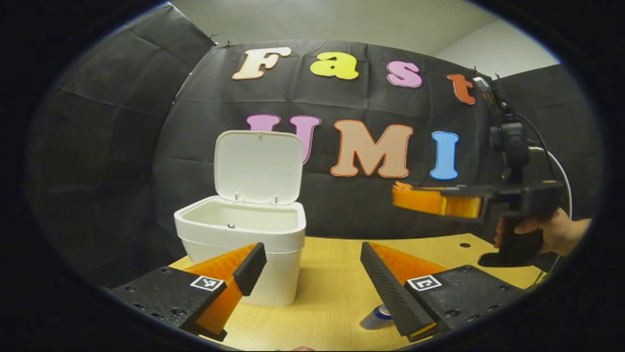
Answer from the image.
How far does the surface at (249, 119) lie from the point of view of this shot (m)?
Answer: 0.778
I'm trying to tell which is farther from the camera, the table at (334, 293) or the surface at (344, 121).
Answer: surface at (344, 121)
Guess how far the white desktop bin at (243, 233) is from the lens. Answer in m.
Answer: 0.238
